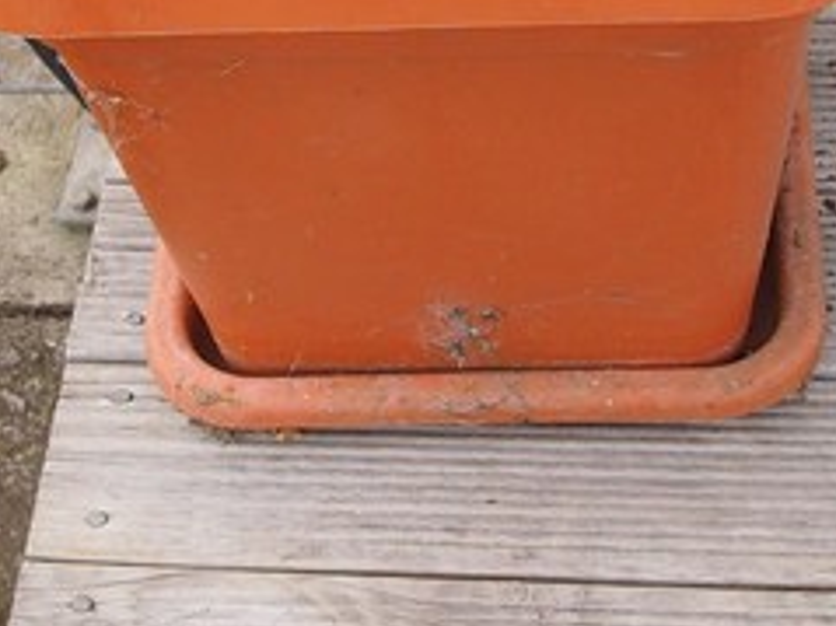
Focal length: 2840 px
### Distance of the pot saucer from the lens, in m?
I'd estimate 1.218 meters.

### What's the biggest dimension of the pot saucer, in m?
It measures roughly 0.281 meters.

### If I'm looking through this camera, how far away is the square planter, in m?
Close to 1.039 meters.

